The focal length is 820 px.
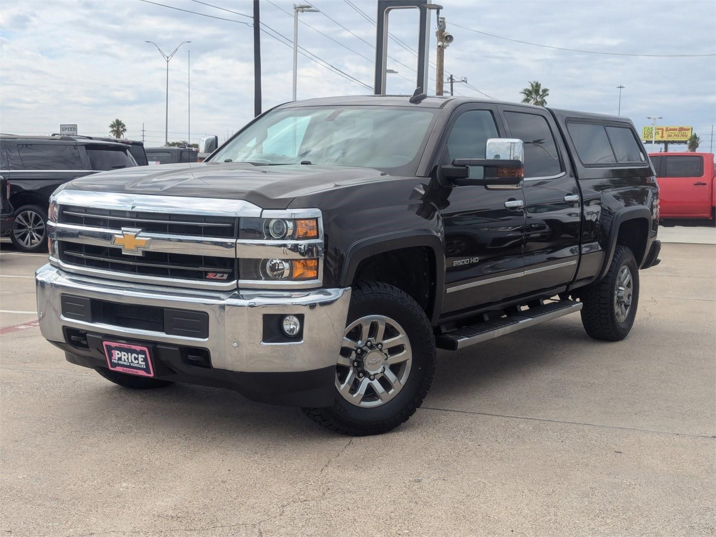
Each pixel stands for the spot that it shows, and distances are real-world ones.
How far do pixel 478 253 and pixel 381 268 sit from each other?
2.39ft

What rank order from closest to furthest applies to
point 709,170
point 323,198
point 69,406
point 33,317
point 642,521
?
point 642,521 < point 323,198 < point 69,406 < point 33,317 < point 709,170

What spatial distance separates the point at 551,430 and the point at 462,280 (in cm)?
105

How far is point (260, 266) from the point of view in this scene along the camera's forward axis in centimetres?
396

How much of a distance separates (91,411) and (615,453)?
2989 mm

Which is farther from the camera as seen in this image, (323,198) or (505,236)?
(505,236)

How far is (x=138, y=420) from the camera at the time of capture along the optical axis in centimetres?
473

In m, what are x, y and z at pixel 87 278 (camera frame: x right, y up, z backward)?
(-1.46, -0.05, -4.43)

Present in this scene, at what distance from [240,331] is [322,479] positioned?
797mm

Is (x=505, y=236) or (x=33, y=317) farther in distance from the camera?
(x=33, y=317)

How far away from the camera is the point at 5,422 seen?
4648mm

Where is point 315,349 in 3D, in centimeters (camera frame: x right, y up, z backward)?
(-21, -40, -402)

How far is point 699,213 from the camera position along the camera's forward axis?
1902 cm

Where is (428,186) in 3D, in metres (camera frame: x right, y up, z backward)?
(0.42, 0.48, -4.83)

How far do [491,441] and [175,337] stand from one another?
5.84 ft

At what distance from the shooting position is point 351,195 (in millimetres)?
4258

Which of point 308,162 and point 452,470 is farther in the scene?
point 308,162

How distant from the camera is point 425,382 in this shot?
183 inches

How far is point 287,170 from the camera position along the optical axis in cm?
473

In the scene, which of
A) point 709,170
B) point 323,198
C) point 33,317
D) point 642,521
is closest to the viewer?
point 642,521

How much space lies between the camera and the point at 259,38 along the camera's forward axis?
81.6ft

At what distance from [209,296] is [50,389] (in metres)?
1.97

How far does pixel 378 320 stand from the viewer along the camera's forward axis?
443 cm
